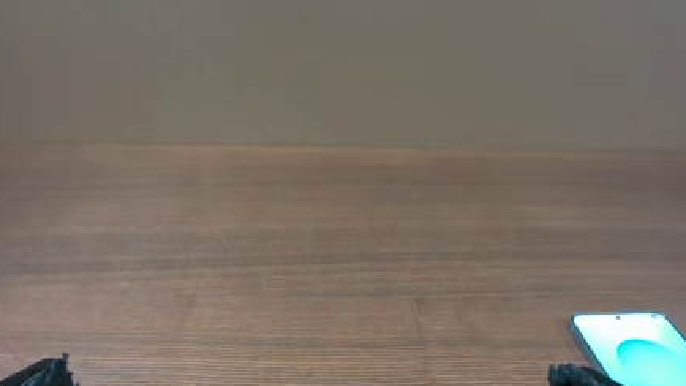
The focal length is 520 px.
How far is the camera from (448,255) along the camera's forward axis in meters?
0.439

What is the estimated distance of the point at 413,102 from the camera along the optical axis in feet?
2.025

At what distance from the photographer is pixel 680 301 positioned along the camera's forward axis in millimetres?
398

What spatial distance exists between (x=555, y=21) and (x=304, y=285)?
416 millimetres

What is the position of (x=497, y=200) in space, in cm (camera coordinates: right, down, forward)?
(15.7, 0.8, 52.9)

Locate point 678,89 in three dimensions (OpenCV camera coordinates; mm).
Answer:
(400, -123, 626)

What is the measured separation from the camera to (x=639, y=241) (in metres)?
0.472

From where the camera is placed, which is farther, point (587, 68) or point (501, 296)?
point (587, 68)

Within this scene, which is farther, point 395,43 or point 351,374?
point 395,43

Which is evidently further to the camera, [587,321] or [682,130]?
[682,130]

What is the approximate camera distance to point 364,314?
36.9 cm

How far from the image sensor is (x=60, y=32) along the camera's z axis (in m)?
0.559

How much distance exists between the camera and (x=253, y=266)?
0.415 m

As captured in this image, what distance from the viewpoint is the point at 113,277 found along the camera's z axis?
15.54 inches

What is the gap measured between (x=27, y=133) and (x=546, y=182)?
613 mm

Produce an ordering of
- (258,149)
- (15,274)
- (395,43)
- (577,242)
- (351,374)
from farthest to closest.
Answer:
(258,149)
(395,43)
(577,242)
(15,274)
(351,374)

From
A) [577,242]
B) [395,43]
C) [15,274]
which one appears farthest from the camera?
[395,43]

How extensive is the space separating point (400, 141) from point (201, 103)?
9.66 inches

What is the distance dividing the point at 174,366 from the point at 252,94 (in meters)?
0.364

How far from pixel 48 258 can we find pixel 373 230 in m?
0.279

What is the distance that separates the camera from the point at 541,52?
597 millimetres

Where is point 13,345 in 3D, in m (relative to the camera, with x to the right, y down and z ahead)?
(-0.219, 0.101, 0.326)

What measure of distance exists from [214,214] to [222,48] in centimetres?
20.5
